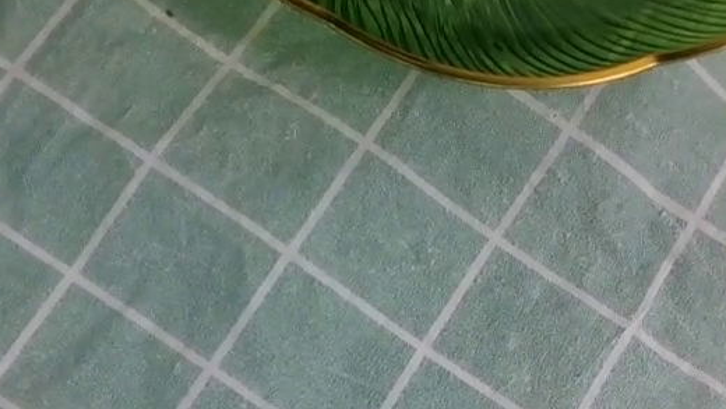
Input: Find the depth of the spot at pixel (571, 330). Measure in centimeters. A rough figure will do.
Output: 37 cm
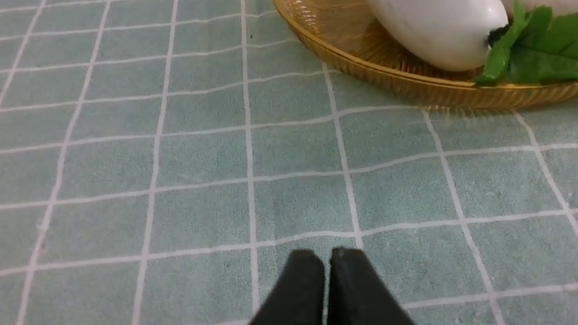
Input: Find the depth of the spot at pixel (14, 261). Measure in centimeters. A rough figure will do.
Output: 28 cm
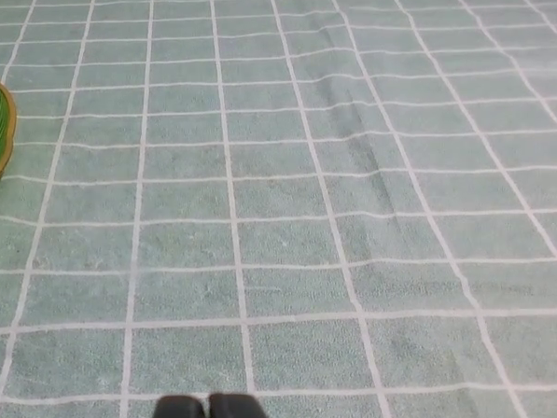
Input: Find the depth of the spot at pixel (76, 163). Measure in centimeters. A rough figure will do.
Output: 46 cm
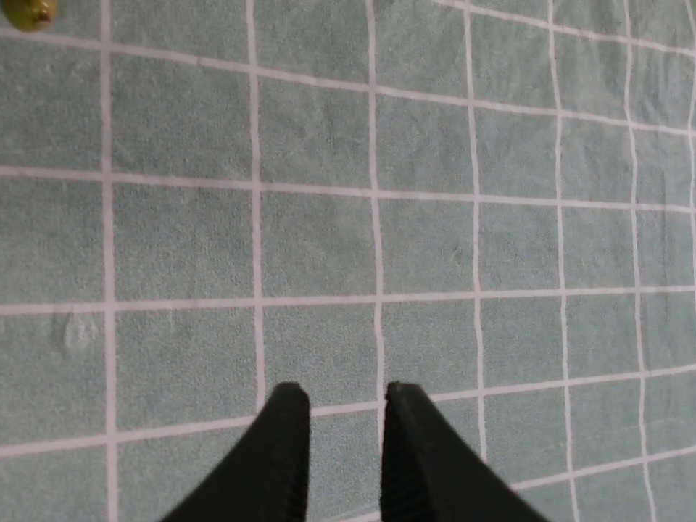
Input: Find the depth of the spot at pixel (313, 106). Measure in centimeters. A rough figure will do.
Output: 23 cm
